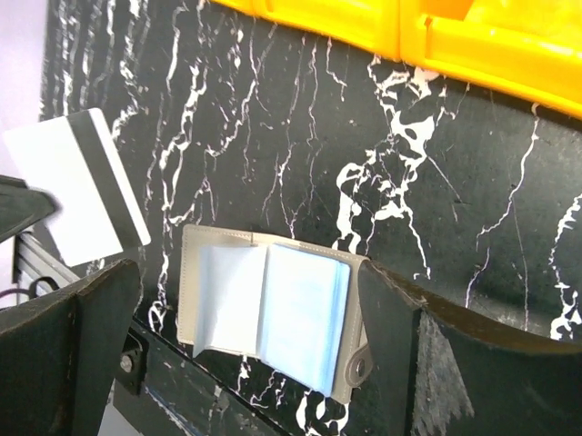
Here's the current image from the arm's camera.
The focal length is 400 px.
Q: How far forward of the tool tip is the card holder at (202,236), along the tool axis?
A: 4.5 inches
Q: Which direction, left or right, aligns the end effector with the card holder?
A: left
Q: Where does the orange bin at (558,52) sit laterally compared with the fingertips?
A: 5.0 inches right
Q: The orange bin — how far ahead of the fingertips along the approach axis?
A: 2.7 inches
